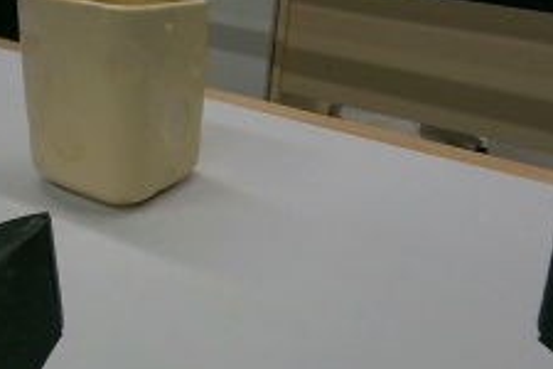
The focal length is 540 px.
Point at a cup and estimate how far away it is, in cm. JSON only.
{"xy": [114, 35], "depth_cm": 24.8}
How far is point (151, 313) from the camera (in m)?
0.22
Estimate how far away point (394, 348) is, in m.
0.22
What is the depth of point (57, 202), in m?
0.30
